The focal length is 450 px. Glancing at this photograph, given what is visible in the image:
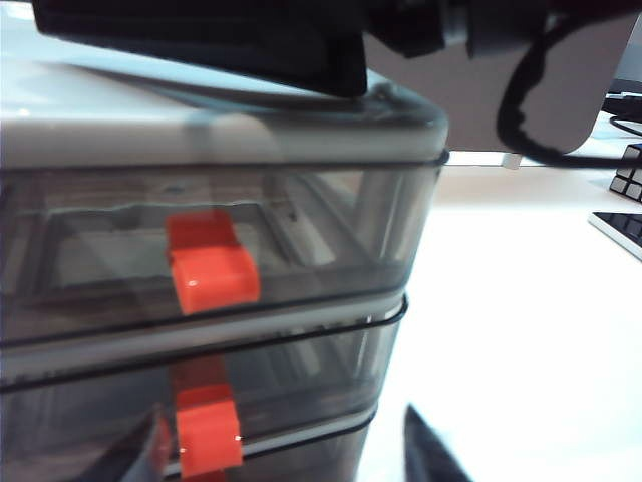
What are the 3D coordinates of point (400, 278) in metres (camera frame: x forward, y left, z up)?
(0.140, -0.022, -0.011)

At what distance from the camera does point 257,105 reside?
107 mm

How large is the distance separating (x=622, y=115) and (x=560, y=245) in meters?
0.752

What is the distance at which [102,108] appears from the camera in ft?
0.297

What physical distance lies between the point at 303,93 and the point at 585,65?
53.7 centimetres

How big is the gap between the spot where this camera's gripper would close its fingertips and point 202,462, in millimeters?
32

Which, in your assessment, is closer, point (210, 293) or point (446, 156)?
point (210, 293)

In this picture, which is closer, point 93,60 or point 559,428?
point 93,60

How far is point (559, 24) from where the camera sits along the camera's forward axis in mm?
83

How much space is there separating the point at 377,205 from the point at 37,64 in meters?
0.095

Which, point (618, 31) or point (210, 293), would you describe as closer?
point (210, 293)

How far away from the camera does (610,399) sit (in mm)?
252

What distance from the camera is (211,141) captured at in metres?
0.096

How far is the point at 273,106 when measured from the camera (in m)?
0.107

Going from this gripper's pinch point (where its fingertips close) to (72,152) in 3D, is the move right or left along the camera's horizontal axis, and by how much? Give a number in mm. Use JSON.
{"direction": "left", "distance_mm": 40}

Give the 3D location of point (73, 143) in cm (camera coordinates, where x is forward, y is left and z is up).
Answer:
(8.7, 4.8, 1.9)

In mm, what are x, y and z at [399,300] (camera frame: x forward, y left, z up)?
(148, -23, -19)

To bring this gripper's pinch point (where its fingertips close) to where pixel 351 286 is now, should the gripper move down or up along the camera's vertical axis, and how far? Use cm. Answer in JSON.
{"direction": "up", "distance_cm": 2.5}

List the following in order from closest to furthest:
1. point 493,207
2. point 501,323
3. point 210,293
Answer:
point 210,293 → point 501,323 → point 493,207

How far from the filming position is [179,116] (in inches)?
3.68

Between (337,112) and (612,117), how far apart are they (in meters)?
1.060

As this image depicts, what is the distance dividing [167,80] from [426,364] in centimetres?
20.5

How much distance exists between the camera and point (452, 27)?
0.292 feet

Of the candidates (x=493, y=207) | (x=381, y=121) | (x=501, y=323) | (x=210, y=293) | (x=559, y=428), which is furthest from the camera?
(x=493, y=207)

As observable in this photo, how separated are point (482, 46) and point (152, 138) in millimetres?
68

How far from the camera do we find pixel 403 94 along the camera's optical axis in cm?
13.7

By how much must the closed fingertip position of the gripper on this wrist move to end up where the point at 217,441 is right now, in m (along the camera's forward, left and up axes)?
(0.019, 0.019, -0.012)
